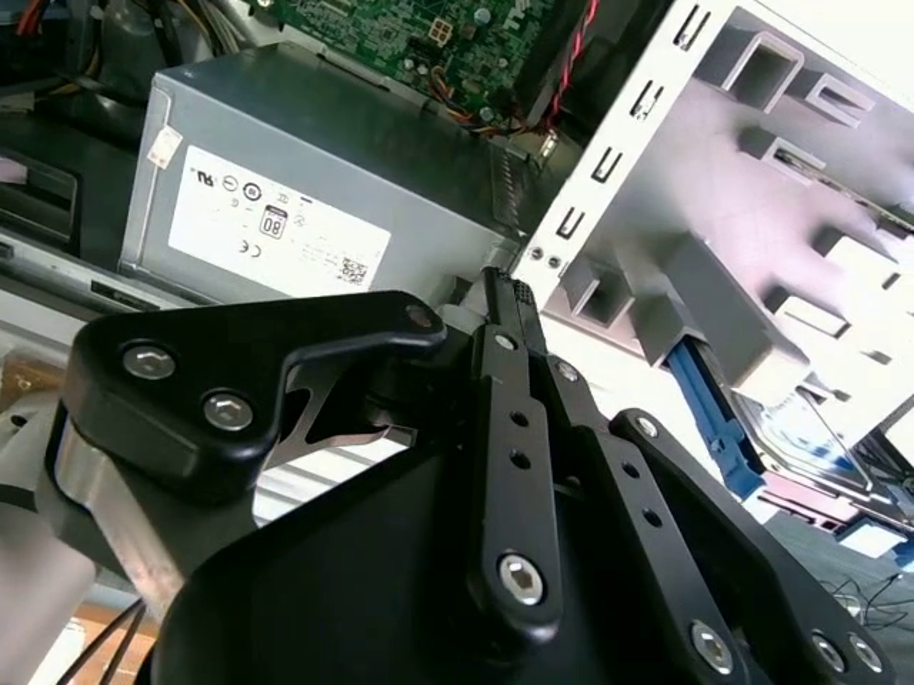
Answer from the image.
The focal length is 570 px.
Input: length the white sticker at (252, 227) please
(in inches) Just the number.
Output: 3.0
